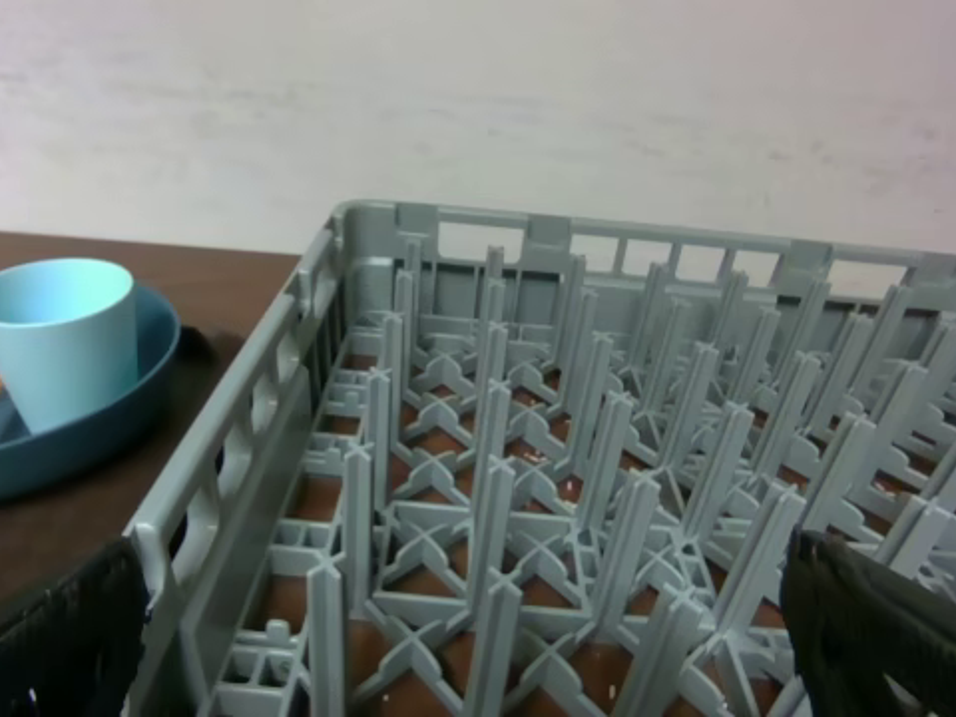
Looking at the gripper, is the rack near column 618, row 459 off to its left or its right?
right
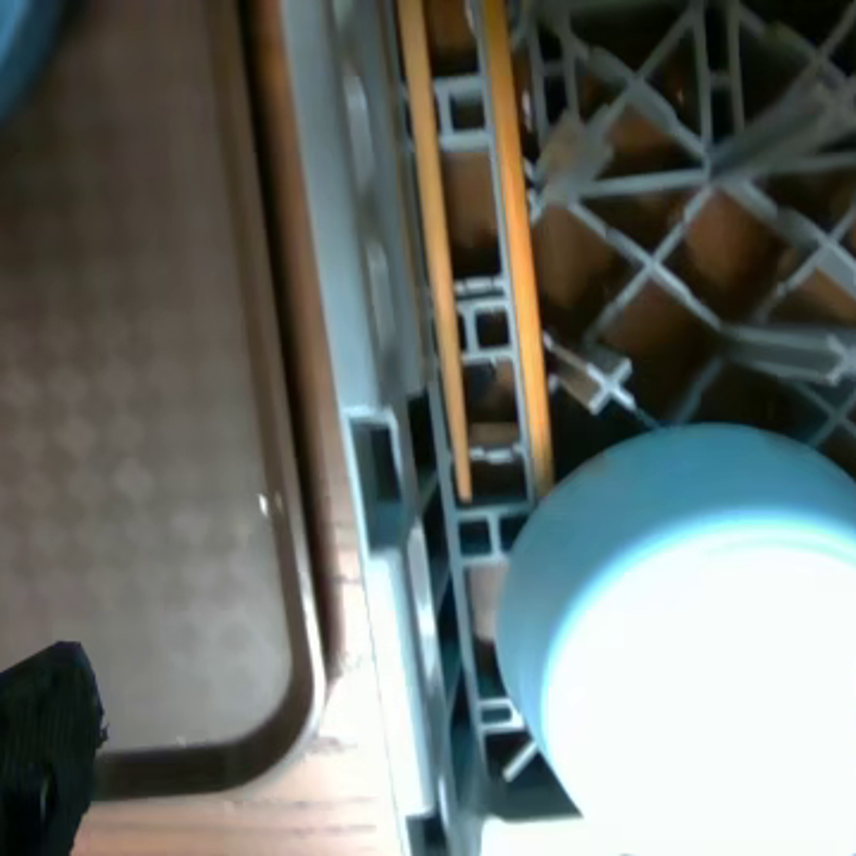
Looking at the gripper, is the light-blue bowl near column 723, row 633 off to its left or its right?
right
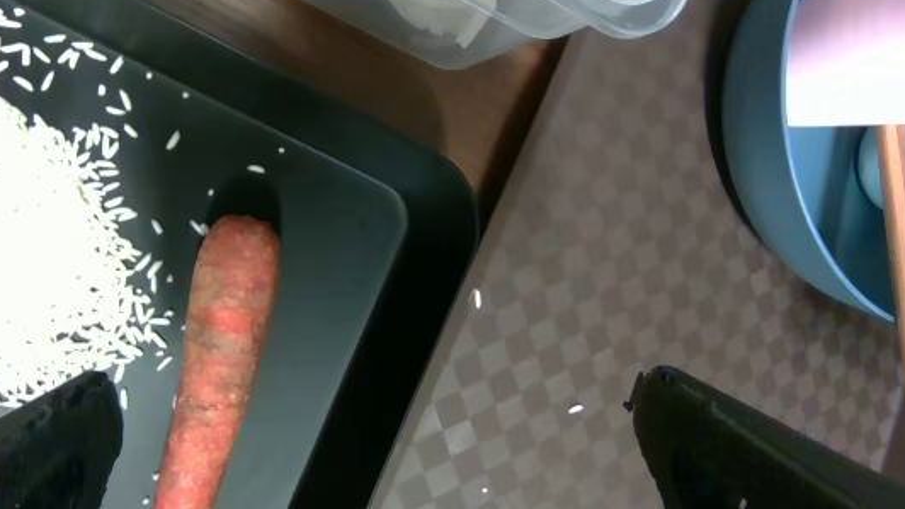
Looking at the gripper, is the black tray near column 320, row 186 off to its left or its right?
left
